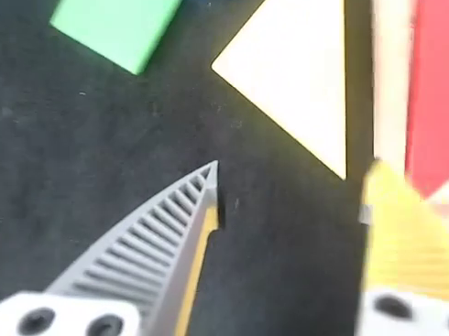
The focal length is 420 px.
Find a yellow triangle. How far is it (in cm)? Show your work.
Position in the image: (297, 88)
Edges: (224, 47), (343, 46)
Size in the image = √((343 − 224)² + (47 − 46)²) = 119 px
Physical size ≈ 4.4 cm
Depth = focal length × physical size ÷ size in the image = 420 × 4.4 ÷ 119 = 15.5 cm
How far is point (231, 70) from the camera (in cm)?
15.7
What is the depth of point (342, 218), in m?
0.175
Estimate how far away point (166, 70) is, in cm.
16.0
